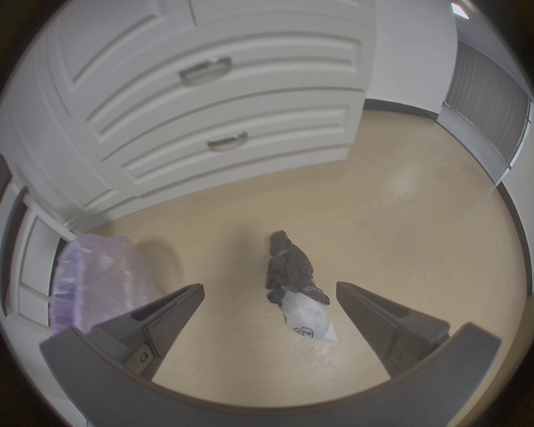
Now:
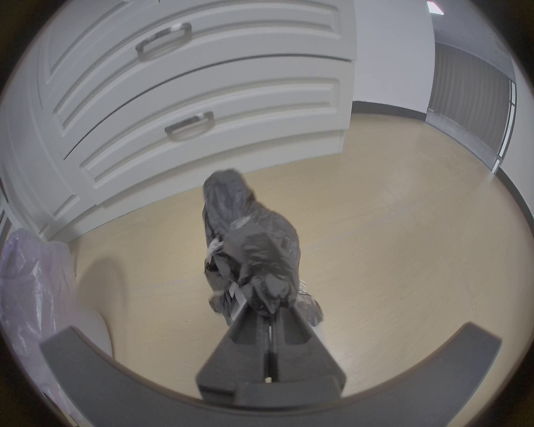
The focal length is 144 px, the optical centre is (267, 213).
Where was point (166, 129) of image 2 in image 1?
[208, 143]
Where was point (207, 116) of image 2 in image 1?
[242, 137]
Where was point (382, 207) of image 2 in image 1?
[366, 213]
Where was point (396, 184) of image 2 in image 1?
[384, 193]
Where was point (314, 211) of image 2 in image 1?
[316, 212]
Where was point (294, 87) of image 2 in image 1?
[312, 113]
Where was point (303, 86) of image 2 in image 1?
[320, 112]
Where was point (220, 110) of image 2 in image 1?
[252, 131]
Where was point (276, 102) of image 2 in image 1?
[296, 125]
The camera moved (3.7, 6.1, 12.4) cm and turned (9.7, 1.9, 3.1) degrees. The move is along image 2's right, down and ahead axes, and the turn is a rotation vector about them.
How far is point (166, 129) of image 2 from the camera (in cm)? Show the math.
In image 1: (208, 143)
Lens distortion: too large to triangulate
Estimated depth ≈ 24.2 cm
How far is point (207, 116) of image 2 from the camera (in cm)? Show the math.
In image 1: (242, 137)
Lens distortion: too large to triangulate
Estimated depth ≈ 25.3 cm
